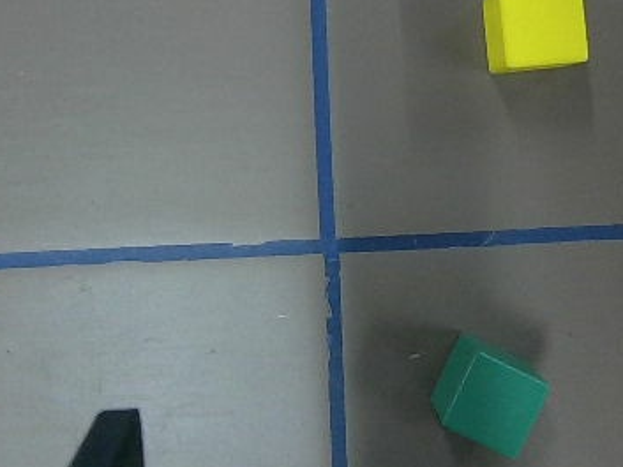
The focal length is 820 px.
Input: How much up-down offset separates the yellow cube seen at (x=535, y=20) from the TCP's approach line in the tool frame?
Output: 0.085 meters up
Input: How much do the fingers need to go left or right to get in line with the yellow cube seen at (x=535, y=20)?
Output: 0.110 meters right
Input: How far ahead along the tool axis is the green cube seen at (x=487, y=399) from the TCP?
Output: 0.307 meters
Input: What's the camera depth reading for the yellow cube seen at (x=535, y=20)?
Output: 0.482 meters
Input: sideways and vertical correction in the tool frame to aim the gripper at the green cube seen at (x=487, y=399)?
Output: 0.082 meters right / 0.136 meters down
